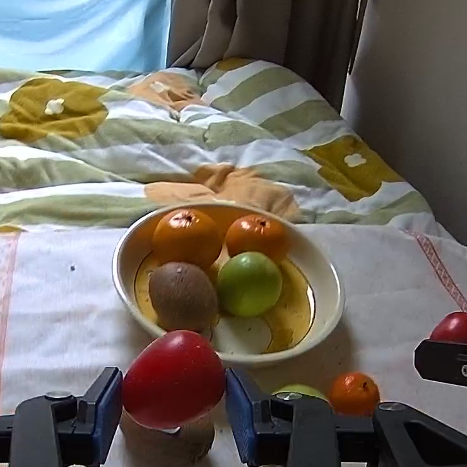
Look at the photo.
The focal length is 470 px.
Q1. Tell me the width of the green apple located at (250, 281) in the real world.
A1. 2.1 in

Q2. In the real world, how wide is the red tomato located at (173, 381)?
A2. 1.3 in

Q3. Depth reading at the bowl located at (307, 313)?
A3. 15.9 in

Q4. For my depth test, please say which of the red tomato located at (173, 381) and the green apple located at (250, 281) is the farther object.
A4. the green apple

